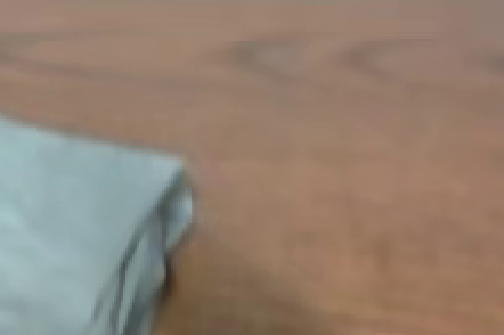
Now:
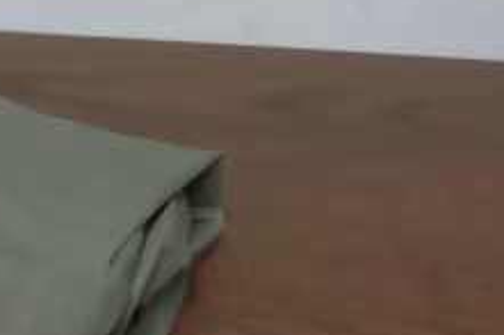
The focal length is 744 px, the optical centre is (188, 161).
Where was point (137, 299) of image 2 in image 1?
[122, 333]
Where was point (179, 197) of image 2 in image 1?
[151, 222]
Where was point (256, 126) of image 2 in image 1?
[220, 87]
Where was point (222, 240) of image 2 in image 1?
[193, 225]
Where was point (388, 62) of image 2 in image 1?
out of view
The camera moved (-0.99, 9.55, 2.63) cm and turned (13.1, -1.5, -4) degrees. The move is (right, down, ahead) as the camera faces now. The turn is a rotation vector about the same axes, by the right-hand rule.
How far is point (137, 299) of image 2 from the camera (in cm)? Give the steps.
In image 1: (122, 333)
Lens distortion: small
Corrected for the turn = (122, 333) rotated by (-13.1, 1.5, 4) degrees = (118, 520)
Parallax in y = 520 − 299 = 221 px
Pixels from centre = 520 − 161 = 359 px
Depth = (focal length × move down − pixels from centre × move ahead) / parallax = (744 × 9.55 − 359 × 2.63) / 221 = (7105.2 − 944.17) / 221 = 6161.03 / 221 = 27.9 cm
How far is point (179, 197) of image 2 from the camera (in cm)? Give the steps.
In image 1: (151, 222)
Lens distortion: small
Corrected for the turn = (151, 222) rotated by (-13.1, 1.5, 4) degrees = (159, 397)
Parallax in y = 397 − 197 = 200 px
Pixels from centre = 397 − 161 = 236 px
Depth = (focal length × move down − pixels from centre × move ahead) / parallax = (744 × 9.55 − 236 × 2.63) / 200 = (7105.2 − 620.68) / 200 = 6484.52 / 200 = 32.4 cm
